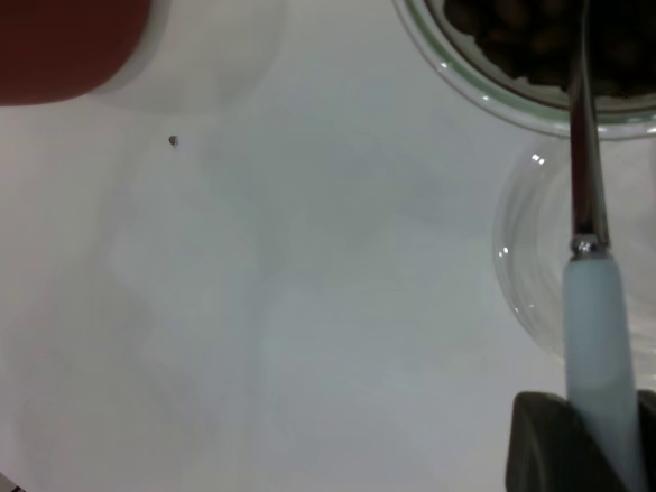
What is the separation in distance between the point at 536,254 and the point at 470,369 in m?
0.05

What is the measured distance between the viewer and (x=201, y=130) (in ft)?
0.87

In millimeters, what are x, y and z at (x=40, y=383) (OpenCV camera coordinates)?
(-152, 73, 360)

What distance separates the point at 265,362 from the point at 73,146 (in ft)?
0.41

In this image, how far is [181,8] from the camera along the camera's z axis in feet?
0.83

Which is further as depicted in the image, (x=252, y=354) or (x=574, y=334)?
(x=252, y=354)

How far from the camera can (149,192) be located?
0.29 metres

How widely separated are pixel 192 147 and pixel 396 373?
119mm

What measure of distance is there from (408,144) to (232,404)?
0.14 metres

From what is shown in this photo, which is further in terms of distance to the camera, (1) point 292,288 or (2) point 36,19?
(1) point 292,288

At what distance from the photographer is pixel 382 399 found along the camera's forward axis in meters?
0.26

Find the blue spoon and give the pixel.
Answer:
[599,330]

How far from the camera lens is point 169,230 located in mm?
288

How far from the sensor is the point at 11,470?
0.40 metres

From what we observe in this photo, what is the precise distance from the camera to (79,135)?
296 mm

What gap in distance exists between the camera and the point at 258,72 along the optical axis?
0.809 feet

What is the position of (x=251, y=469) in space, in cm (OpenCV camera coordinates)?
(-3.4, 10.1, 30.7)

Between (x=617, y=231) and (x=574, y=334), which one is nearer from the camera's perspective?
(x=574, y=334)
